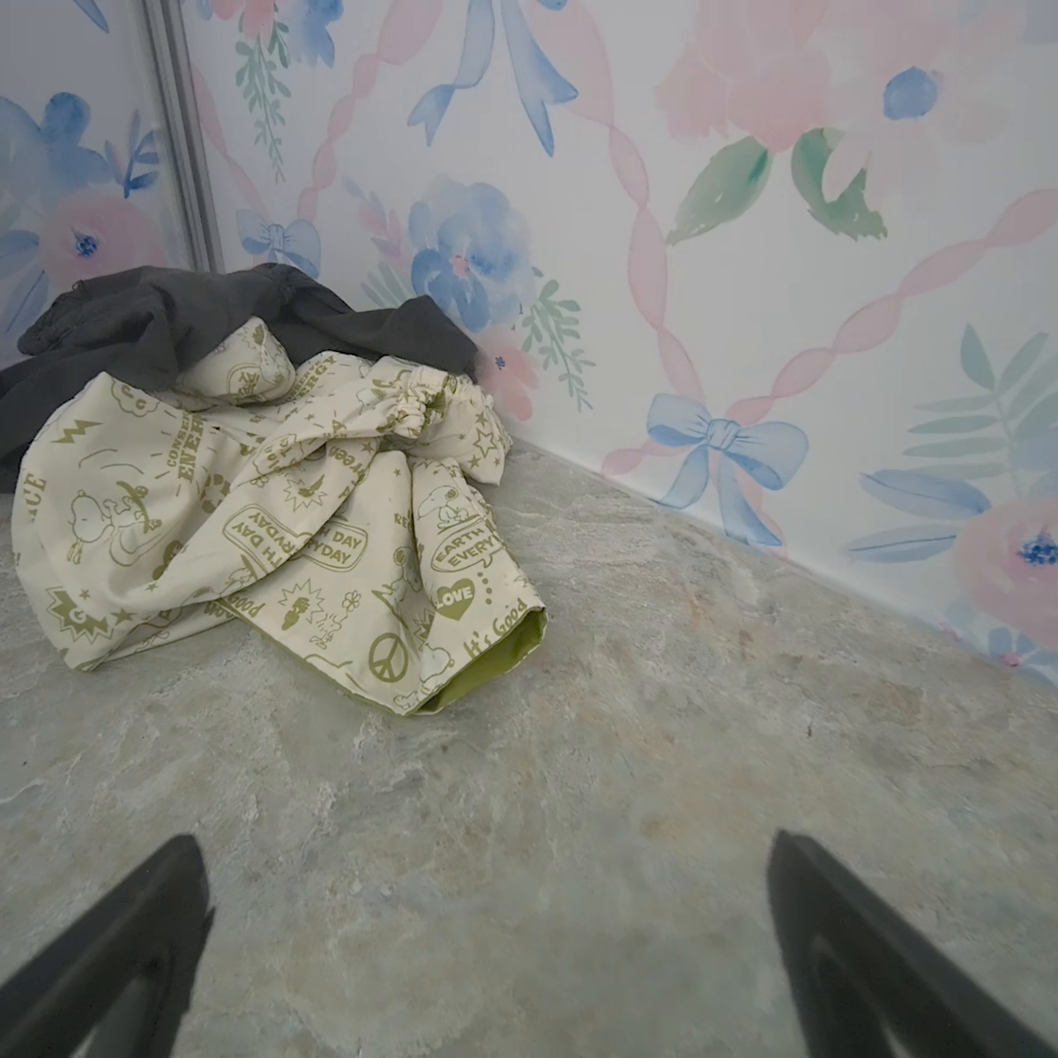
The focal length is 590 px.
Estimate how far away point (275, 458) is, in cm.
43.2
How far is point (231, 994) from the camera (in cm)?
27.9
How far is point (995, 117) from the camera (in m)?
0.369
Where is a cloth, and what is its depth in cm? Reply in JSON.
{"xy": [297, 512], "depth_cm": 43.3}
